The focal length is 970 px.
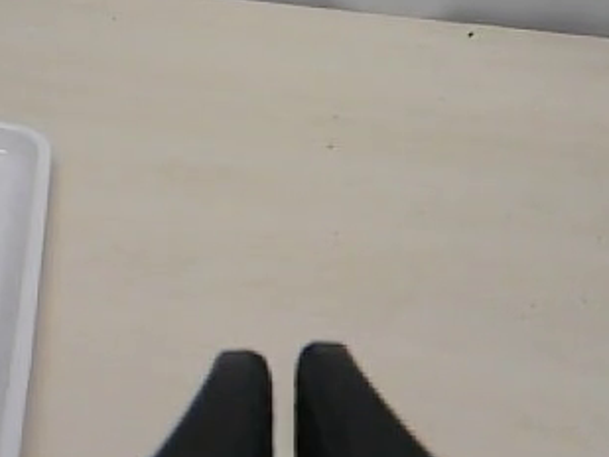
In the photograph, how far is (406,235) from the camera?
49.3cm

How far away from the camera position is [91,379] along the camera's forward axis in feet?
1.261

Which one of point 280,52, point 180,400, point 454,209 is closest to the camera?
point 180,400

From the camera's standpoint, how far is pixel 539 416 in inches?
15.92

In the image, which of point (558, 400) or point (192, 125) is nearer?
point (558, 400)

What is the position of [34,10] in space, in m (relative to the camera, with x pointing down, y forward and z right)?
(-0.149, 0.651, -0.185)

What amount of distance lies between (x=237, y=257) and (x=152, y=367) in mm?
85

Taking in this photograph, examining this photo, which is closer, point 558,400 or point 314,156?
point 558,400

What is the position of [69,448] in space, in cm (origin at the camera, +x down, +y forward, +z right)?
(8.0, 35.6, -8.6)

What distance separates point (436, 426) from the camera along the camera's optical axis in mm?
391

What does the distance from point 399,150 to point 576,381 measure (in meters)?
0.185

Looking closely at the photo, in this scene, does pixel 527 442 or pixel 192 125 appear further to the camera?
pixel 192 125

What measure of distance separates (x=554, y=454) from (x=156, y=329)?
0.167 metres

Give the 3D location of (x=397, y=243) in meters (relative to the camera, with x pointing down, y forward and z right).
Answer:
(0.007, 0.487, 0.046)

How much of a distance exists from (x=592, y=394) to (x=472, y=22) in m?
0.385

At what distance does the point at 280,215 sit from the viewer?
0.492 metres

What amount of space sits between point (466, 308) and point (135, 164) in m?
0.188

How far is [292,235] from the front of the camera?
48.0cm

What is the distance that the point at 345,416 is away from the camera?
10.1 centimetres

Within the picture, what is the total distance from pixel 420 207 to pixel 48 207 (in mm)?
192

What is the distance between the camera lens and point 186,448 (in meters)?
0.095

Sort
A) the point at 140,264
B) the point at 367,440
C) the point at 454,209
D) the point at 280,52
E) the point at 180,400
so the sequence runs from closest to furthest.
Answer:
the point at 367,440 → the point at 180,400 → the point at 140,264 → the point at 454,209 → the point at 280,52

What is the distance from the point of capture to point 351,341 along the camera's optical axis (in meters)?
0.424
